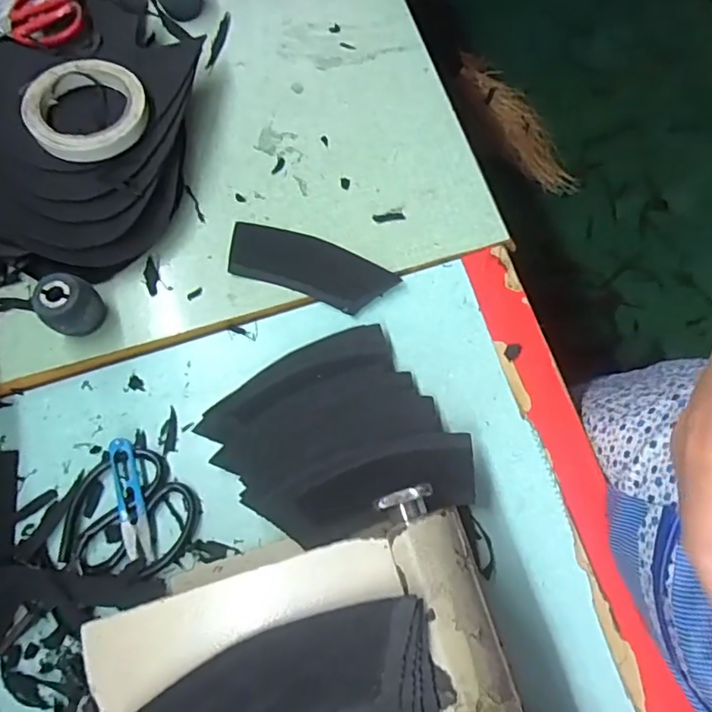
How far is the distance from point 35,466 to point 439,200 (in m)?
0.441

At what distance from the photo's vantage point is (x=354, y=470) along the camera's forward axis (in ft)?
1.393

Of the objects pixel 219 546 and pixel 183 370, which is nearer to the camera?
pixel 219 546

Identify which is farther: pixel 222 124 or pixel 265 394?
pixel 222 124

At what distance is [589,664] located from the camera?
0.405m

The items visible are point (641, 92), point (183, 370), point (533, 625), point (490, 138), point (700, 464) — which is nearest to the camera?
point (700, 464)

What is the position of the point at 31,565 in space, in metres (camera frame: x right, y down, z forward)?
(-0.264, 0.171, 0.435)

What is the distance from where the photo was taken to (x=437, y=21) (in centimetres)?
128.6

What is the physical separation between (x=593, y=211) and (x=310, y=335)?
1.134 meters

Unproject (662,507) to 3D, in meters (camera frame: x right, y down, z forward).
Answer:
(0.197, 0.097, 0.344)

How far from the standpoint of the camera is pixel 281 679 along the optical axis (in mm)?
275

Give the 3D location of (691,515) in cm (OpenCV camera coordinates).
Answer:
(13.3, 6.3, 21.3)

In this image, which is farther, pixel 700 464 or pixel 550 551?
pixel 550 551

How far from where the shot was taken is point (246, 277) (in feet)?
1.630

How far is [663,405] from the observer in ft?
1.259

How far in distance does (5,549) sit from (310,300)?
12.98 inches

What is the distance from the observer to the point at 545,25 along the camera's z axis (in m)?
1.444

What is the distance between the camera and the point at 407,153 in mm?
536

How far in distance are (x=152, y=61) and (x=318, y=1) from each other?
203 mm

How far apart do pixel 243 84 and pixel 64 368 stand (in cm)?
34.1

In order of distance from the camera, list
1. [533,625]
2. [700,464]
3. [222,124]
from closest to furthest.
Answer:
1. [700,464]
2. [533,625]
3. [222,124]

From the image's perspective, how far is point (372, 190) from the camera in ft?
1.719

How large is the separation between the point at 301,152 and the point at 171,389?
0.869 feet
